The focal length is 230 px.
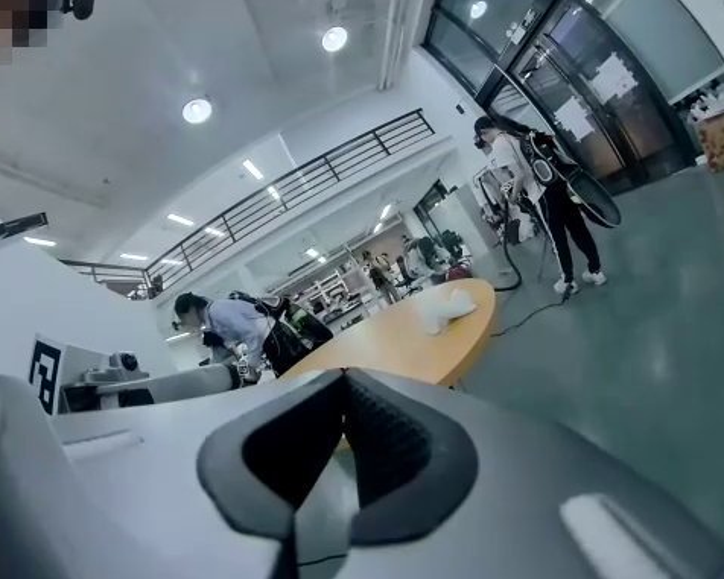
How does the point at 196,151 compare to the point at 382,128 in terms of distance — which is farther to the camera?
the point at 382,128

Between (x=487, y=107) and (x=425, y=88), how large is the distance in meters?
1.430

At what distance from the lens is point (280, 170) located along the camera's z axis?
424.8cm

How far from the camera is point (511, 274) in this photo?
2645 millimetres

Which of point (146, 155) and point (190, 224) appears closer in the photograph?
point (146, 155)

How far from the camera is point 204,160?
11.831 ft

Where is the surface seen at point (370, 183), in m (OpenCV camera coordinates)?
(0.174, -2.035, 4.100)

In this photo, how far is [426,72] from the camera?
3.204 metres

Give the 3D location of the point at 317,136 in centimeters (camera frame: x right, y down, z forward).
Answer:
(-93.9, -324.4, 416.1)

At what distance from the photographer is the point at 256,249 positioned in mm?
4091

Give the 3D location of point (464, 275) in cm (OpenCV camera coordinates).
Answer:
(122.9, -14.6, 263.4)

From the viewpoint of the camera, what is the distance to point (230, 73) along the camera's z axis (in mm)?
2465

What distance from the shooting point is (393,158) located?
4.019 m

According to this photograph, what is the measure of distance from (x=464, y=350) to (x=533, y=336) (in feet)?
4.787

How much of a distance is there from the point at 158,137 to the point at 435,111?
539.7cm

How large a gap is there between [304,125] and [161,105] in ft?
9.400

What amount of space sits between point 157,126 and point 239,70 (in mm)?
1748

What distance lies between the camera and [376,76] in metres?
3.853

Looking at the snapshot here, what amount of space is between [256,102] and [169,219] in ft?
10.693

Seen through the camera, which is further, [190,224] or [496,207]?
[190,224]

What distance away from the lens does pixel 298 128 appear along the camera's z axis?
4.137m
